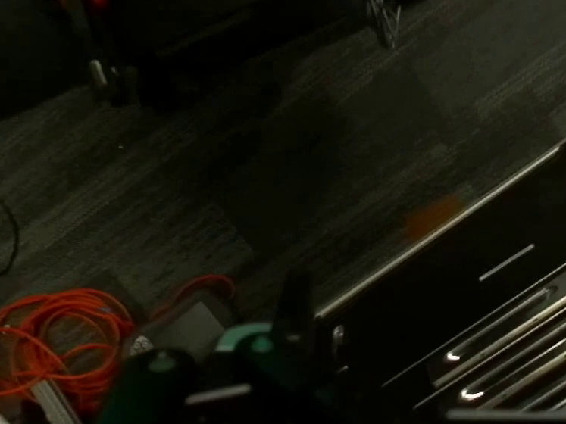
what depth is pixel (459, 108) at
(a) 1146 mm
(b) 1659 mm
(a)
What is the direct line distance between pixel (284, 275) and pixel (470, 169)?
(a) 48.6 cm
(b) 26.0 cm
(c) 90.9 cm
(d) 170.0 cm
(a)
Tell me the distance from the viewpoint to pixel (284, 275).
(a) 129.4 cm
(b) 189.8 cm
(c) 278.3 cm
(a)
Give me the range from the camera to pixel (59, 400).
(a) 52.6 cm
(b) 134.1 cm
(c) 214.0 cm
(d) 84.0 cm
(b)
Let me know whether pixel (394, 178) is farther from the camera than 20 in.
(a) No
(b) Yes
(b)
